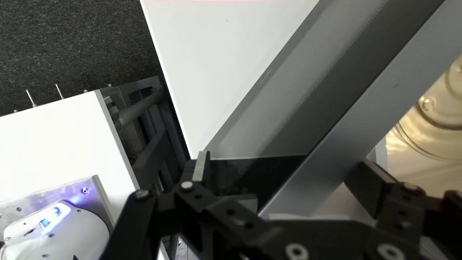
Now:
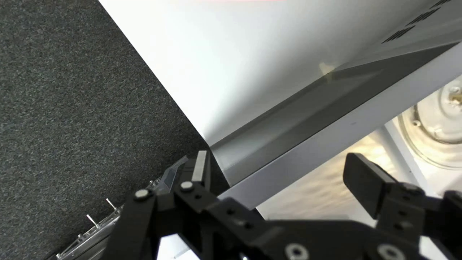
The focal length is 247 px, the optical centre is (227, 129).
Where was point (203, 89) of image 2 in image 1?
out of view
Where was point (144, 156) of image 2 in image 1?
[114, 59]
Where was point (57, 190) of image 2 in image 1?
[10, 57]
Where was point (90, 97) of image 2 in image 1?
out of view
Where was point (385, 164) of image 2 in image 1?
hidden
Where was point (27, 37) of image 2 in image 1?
out of view
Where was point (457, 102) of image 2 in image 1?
out of view
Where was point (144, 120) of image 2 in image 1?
[127, 20]
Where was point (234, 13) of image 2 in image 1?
out of view
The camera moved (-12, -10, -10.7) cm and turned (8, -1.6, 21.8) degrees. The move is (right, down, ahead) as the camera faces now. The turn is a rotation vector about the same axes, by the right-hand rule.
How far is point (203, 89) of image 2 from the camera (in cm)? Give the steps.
Same point in image 1: out of view, so can't triangulate
Depth ≈ 45.4 cm
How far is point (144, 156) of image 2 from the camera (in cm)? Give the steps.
Same point in image 1: (114, 59)
Lens distortion: small
Corrected for the turn = (114, 59) rotated by (-8, 1.6, -21.8) degrees = (113, 139)
Parallax in x = 113 - 144 = -31 px
Pixels from centre = 113 - 227 = -114 px
Depth = (focal length * move right - pixels from centre * move ahead) / parallax = (247 * (-12) - (-114) * (-10.7)) / (-31) = (-2964 - 1219.8) / (-31) = -4183.8 / (-31) = 135.0 cm
